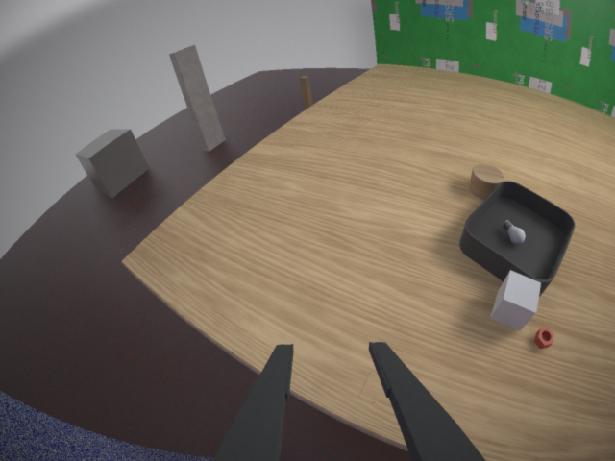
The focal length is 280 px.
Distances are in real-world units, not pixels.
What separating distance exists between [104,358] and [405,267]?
64.72 inches

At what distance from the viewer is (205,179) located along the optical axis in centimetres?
229.6

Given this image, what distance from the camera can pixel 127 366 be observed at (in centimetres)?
113.7

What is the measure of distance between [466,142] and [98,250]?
2.463 metres

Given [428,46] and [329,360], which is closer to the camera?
[329,360]

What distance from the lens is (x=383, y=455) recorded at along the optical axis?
0.759 m

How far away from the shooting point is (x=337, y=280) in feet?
1.032

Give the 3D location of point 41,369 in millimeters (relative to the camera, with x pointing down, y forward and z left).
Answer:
(906, 1108, 1734)

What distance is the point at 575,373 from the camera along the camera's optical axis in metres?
0.169

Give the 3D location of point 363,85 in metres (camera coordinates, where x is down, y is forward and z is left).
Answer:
(-0.461, 0.814, -0.179)

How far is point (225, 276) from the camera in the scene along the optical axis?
345 mm

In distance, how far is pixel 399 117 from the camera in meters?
0.602

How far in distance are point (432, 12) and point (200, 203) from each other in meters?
1.048

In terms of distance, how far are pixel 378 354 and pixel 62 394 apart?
1.903 meters

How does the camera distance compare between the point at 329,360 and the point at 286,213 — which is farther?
the point at 286,213

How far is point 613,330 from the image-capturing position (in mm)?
177

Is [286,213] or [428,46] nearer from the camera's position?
[286,213]
